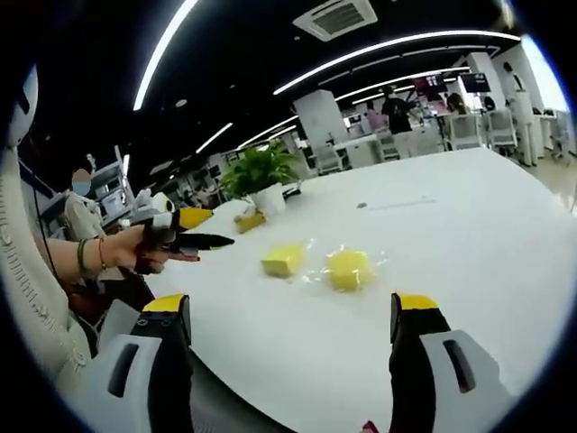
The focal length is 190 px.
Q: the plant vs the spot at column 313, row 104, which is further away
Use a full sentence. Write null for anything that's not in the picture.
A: Between the plant and the spot at column 313, row 104, the one lying at greater depth is the spot at column 313, row 104.
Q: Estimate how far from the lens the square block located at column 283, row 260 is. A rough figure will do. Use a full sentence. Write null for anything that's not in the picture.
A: The range from the camera to the square block located at column 283, row 260 is 41 cm.
